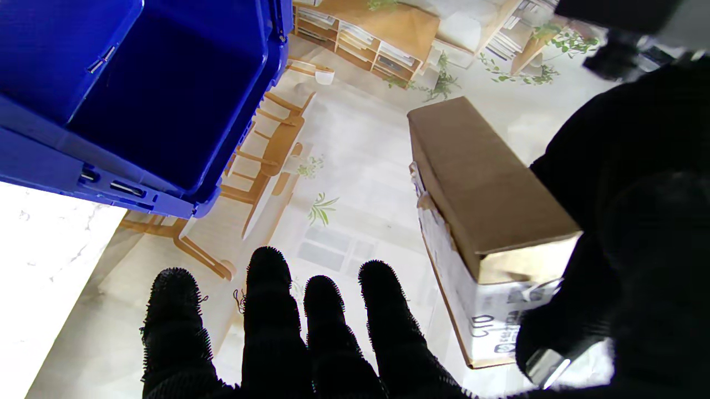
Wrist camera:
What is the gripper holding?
A brown and white cardboard box.

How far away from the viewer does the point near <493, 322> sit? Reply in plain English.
Relative to the camera, the point near <493, 322> sits at a depth of 0.134 m.

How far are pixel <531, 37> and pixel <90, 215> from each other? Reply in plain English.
Between pixel <531, 37> and pixel <90, 215>, the distance is 1.261 m.

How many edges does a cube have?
Twelve edges.

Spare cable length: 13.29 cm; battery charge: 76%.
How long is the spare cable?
The spare cable is 13.29 cm long.

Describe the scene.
A dark robotic hand is in the foreground, next to a brown and white cardboard box. A blue plastic container sits on a white surface at the upper left. Behind them is a pale room with wooden furniture, shelves and green plants, appearing tilted on its side.

